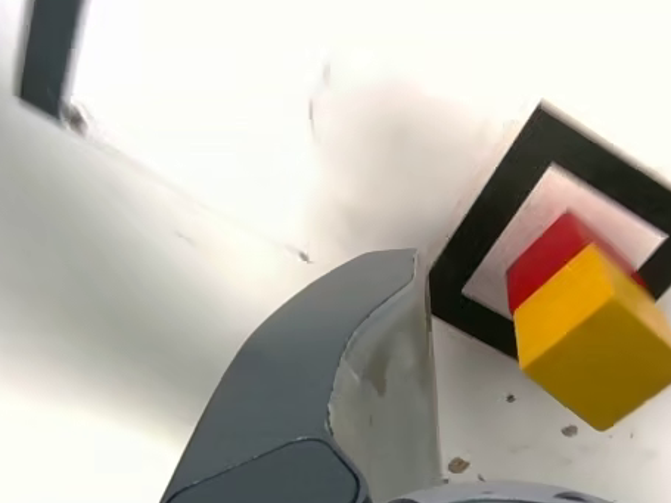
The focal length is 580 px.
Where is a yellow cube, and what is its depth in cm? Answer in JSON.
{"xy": [596, 344], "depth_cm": 18.1}
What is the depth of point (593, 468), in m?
0.318
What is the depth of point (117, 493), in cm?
35.8
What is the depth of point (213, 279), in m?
0.276
